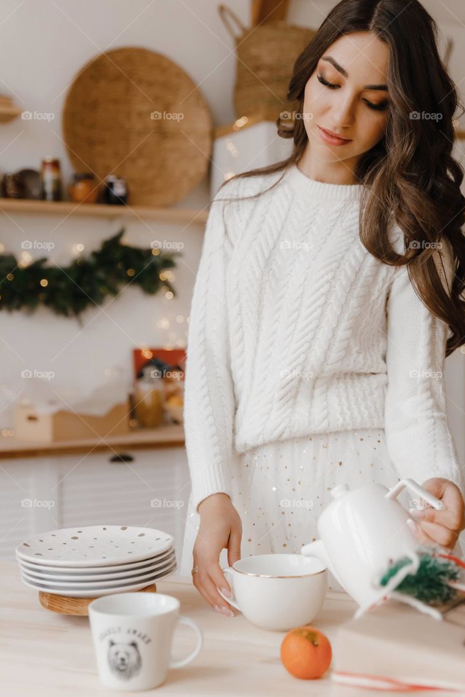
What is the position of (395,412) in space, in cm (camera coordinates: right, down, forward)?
(28, 11, 137)

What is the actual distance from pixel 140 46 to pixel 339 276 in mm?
2264

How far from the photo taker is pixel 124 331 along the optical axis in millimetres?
3304

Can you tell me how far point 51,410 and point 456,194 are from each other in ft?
5.90

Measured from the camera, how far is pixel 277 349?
4.50ft

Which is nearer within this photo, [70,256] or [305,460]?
[305,460]

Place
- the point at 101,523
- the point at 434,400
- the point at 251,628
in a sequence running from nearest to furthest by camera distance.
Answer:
the point at 251,628
the point at 434,400
the point at 101,523

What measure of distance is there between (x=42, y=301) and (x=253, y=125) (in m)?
1.06

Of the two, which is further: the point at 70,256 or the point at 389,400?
the point at 70,256

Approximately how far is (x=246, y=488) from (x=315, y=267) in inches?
16.0

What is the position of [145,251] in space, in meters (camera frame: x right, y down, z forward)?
(-0.35, -0.39, 3.21)

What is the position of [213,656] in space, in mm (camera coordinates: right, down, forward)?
(-20, 325, 853)

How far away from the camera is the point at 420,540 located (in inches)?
30.1

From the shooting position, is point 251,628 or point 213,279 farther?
point 213,279

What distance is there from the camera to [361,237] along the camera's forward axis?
138 cm

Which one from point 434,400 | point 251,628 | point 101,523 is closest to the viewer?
point 251,628

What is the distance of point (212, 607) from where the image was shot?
40.1 inches

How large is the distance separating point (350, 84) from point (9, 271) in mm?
2008

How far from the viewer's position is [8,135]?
310cm

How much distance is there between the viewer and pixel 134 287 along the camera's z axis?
3293 millimetres

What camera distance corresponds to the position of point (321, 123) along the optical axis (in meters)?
1.32

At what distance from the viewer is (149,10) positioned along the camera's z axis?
3292 millimetres

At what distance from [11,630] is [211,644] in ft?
0.77
